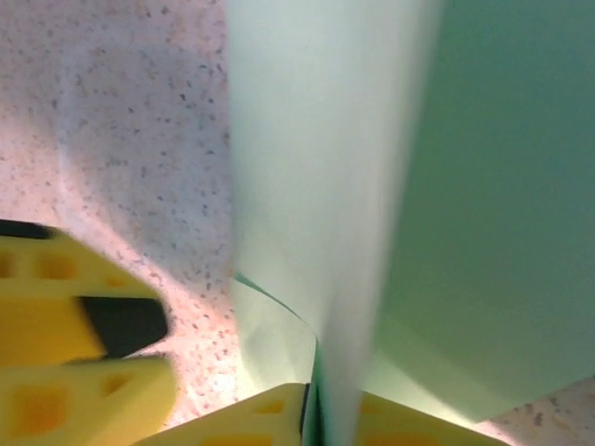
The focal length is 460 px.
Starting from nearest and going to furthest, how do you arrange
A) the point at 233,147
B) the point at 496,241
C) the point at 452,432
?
the point at 452,432, the point at 496,241, the point at 233,147

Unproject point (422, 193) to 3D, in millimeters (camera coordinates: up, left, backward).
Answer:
(6, -26, -96)

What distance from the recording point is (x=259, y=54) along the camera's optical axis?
120mm

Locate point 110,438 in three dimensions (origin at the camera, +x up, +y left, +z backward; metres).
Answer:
(-0.042, 0.037, -0.089)

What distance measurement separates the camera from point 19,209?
25.4cm

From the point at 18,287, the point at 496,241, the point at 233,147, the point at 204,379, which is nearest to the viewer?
the point at 496,241

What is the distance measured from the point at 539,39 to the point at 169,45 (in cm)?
10.8

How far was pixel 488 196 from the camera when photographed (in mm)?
86

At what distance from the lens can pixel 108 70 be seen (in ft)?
0.56

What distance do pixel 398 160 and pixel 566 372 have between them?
52 mm

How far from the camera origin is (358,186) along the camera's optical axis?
11.1cm

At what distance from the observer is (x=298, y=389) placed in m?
0.08

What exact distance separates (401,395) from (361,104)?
6.9cm

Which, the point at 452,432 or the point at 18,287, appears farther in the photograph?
the point at 18,287

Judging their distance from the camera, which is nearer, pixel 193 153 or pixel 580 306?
pixel 580 306

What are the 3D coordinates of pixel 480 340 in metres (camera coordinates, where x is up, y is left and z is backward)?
(-0.024, -0.037, -0.092)

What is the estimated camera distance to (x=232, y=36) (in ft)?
0.41

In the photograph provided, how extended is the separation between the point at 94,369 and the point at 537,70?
0.10 m

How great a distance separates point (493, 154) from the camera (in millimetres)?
85

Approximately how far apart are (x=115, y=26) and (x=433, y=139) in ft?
0.41

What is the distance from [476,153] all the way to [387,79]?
27 mm

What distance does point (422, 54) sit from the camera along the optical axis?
0.301 feet
